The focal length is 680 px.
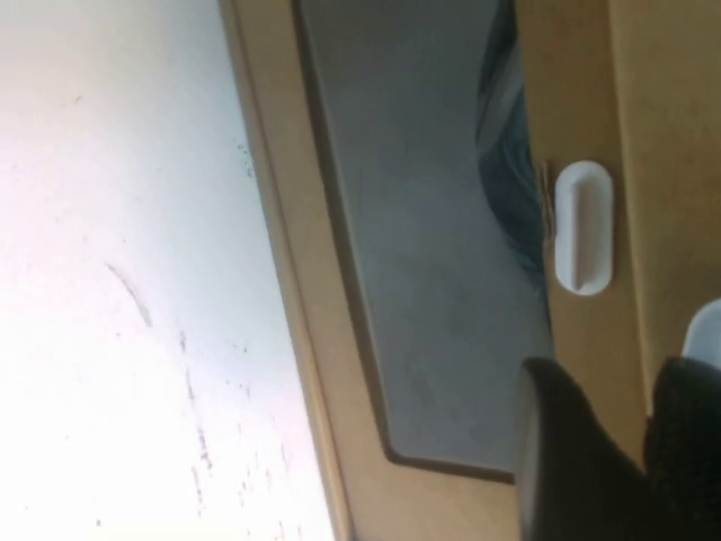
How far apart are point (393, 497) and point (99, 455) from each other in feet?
0.39

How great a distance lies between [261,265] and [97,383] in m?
0.08

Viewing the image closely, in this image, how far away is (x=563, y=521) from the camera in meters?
0.07

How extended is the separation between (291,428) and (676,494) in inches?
7.19

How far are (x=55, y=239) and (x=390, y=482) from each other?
0.16 meters

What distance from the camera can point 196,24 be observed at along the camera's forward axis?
0.24 metres

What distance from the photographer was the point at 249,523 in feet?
0.83

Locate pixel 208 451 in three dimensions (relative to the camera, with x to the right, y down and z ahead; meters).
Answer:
(-0.050, 0.061, 0.239)

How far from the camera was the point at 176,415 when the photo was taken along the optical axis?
228 mm

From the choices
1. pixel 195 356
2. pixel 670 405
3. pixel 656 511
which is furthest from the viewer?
pixel 195 356

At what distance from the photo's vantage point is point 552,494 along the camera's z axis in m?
0.07

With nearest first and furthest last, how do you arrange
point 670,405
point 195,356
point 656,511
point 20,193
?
point 656,511 → point 670,405 → point 20,193 → point 195,356

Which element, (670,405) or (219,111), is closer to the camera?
(670,405)

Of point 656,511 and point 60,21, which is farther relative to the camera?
point 60,21

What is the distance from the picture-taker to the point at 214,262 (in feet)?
0.80

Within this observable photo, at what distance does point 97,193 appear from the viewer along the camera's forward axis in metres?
0.20

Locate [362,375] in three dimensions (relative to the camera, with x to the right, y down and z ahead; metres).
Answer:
(0.004, 0.038, 0.266)

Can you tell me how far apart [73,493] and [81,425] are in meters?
0.02

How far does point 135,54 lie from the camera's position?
0.22 m

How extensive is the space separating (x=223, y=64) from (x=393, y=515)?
187 millimetres

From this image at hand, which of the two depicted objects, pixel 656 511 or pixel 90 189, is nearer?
pixel 656 511

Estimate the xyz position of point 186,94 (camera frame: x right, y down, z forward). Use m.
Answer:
(-0.057, -0.063, 0.235)

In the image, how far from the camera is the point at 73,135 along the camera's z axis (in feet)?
0.65
